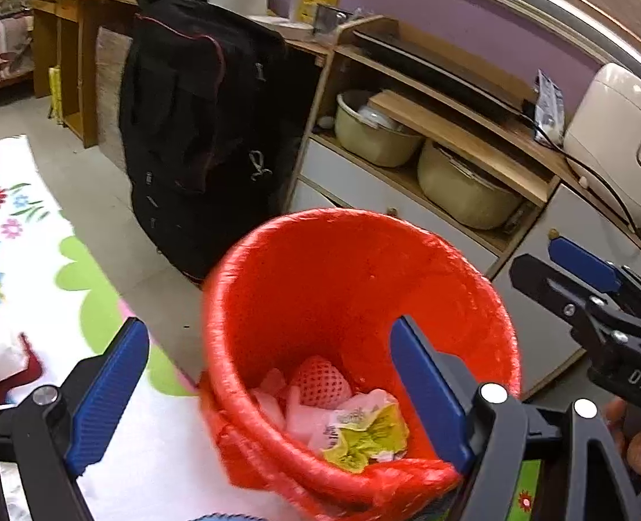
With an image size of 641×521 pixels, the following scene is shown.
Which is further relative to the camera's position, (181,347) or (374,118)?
(181,347)

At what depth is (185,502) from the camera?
0.539 feet

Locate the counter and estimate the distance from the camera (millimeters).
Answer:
(179, 486), 170 millimeters

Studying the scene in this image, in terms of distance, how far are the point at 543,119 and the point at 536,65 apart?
201 mm

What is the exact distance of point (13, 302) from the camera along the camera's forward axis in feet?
0.659

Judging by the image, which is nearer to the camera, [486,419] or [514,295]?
[486,419]

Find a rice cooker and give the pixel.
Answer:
(629, 146)

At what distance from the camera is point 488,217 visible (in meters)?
0.626

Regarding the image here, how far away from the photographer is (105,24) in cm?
95.0

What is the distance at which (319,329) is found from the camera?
42.1 cm

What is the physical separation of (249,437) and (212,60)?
64.0 cm

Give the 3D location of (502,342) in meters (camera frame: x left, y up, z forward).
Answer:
(-0.164, -0.075, 0.285)

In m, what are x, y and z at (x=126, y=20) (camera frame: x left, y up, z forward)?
(0.724, 0.928, 1.000)

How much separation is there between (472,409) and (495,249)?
0.646m

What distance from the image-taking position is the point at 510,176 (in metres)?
0.525

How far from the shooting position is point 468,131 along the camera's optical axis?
0.590m

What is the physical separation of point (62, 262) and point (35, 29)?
203.3 centimetres

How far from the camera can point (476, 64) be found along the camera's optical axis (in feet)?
2.377

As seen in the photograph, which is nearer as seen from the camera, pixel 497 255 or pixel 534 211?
pixel 534 211
